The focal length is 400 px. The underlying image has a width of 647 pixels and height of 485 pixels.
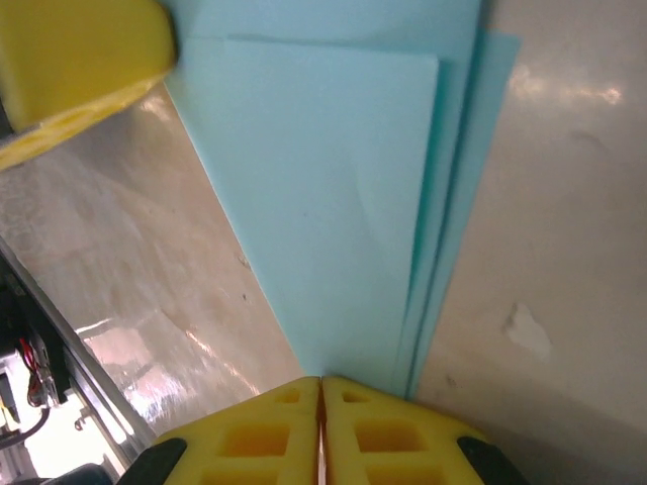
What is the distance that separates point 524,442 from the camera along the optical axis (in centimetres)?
6.4

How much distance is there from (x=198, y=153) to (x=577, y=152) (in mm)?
87

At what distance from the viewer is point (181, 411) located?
16.3 centimetres

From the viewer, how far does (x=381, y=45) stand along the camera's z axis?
2.47 inches

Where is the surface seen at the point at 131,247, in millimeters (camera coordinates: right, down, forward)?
(-75, 0, 154)

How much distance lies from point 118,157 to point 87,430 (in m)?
0.257

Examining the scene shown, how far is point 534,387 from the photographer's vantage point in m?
0.060

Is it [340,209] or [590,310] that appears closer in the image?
[590,310]

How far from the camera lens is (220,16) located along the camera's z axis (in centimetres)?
8.5

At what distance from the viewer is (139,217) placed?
0.466ft

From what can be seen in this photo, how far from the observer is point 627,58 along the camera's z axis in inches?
1.72

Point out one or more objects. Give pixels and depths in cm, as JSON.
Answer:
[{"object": "stacked layers", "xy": [334, 202], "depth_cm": 7.8}]

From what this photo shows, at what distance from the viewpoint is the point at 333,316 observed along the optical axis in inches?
3.39

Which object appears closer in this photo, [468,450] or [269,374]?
[468,450]

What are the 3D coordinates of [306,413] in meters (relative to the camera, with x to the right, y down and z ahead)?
(-0.003, 0.030, 0.072)

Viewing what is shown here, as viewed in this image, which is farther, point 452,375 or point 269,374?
point 269,374

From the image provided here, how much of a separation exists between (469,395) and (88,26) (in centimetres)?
10.5

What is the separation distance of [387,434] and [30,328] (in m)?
0.358
